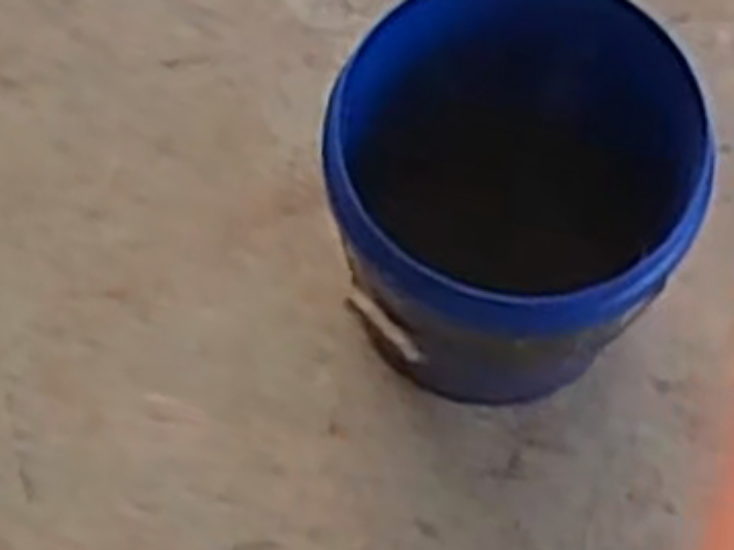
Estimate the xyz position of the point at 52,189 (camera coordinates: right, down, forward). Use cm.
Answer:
(-29.3, -7.9, 146.3)

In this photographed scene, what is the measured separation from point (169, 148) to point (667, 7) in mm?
481

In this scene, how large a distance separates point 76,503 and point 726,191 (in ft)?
2.034

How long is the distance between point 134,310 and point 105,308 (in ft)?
0.084

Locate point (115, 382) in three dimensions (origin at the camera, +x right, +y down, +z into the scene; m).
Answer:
(-0.219, 0.093, 1.388)

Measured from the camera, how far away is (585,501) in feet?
4.408

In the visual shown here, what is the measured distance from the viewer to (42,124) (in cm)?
149.5

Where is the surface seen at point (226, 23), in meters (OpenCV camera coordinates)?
(-0.133, -0.237, 1.484)

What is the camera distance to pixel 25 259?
4.699 ft

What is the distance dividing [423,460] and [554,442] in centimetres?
11.1

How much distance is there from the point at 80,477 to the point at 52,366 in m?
0.100

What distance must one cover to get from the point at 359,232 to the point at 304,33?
360 mm

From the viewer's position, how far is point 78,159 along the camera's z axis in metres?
1.469

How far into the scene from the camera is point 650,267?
3.707 ft

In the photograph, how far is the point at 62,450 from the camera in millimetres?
1369

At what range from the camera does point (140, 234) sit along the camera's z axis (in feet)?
4.719

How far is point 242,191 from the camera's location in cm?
145.0

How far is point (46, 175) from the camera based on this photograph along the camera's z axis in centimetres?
147.4
